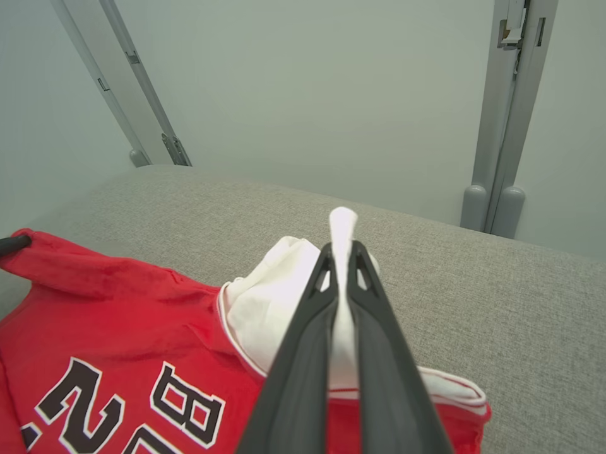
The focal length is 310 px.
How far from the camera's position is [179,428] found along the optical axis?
191 mm

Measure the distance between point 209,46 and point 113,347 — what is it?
0.701 m

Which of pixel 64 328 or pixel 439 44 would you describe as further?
pixel 439 44

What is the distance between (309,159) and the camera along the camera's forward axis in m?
0.751

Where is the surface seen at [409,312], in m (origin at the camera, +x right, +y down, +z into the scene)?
(0.080, 0.064, 0.226)

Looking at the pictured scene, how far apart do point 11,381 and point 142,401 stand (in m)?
0.133

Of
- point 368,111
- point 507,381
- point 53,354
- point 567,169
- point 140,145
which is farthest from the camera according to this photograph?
point 140,145

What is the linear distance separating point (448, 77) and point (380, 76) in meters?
0.116

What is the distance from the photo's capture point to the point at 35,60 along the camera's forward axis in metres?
0.779

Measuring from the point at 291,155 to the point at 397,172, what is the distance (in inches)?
10.99

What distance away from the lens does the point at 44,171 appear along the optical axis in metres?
0.857

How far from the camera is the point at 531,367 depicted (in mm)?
180

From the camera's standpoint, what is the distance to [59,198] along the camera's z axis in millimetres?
892

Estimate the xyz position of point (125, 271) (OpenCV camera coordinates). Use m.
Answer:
(-0.150, 0.038, 0.279)

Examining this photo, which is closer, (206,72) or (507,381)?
(507,381)

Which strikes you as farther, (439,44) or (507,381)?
(439,44)

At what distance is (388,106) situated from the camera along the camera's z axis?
1.795ft

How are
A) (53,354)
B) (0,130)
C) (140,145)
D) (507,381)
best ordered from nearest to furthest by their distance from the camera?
(507,381)
(53,354)
(0,130)
(140,145)

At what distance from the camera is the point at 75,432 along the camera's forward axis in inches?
8.19

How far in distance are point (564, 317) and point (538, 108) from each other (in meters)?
0.355

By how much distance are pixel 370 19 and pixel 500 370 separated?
0.516 metres

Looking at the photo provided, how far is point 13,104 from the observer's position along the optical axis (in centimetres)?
77.3

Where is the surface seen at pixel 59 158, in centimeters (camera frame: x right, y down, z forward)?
(-65.0, -18.3, 87.4)
